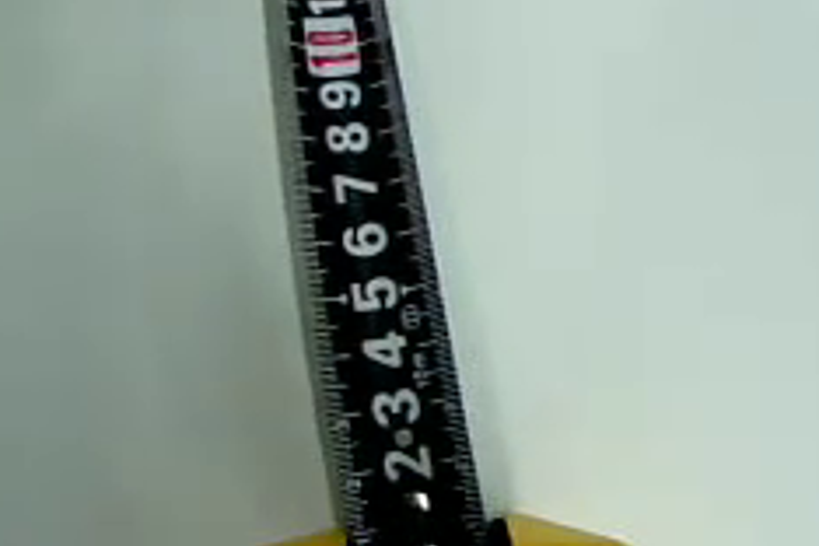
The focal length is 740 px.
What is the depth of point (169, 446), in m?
0.133
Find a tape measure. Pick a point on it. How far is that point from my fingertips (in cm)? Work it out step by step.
Where the fingertips would meet: at (455, 523), depth ≈ 12.5 cm
Tape measure: at (390, 393), depth ≈ 12.1 cm
Forward = object depth − fingertip depth = 12.1 − 12.5 = -0.4 cm
Right of the fingertips ≈ -1.1 cm
Down from the fingertips ≈ -2.7 cm
Distance = √(forward² + right² + down²) = √((-0.4)² + (-1.1)² + (-2.7)²) = 2.9 cm
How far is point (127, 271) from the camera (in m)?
0.144
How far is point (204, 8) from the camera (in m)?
0.162
